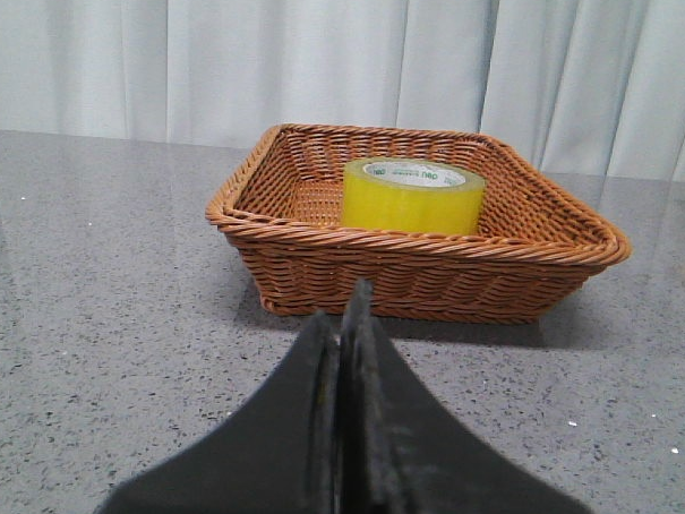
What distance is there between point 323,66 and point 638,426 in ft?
1.96

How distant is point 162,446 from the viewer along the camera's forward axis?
23.6 cm

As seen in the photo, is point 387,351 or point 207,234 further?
point 207,234

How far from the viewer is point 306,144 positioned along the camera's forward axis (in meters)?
0.59

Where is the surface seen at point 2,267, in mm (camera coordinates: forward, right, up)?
(379, -228, -7)

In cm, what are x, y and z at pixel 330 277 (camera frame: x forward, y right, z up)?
(31.3, -0.7, -1.2)

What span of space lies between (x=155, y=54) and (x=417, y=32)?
1.131 ft

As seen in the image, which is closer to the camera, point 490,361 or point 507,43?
point 490,361

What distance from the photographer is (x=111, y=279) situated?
1.224 feet

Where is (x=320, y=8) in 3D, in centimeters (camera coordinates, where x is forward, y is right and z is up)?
(70.6, -2.8, 32.1)

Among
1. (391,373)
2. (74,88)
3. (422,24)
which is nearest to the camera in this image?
(391,373)

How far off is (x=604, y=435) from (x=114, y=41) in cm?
72.2

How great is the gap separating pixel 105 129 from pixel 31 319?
0.53 metres

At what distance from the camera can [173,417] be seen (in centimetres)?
25.2

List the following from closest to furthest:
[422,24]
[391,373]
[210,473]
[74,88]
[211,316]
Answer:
[210,473]
[391,373]
[211,316]
[422,24]
[74,88]

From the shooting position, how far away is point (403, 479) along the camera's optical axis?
64mm

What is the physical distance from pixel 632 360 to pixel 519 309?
0.07 meters

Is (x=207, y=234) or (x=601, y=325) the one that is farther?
(x=207, y=234)

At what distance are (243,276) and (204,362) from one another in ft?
0.34

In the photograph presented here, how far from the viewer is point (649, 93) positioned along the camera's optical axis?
740 millimetres

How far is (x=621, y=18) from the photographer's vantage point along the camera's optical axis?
712 millimetres

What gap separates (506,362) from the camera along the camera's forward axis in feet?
1.02

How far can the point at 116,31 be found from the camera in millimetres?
717
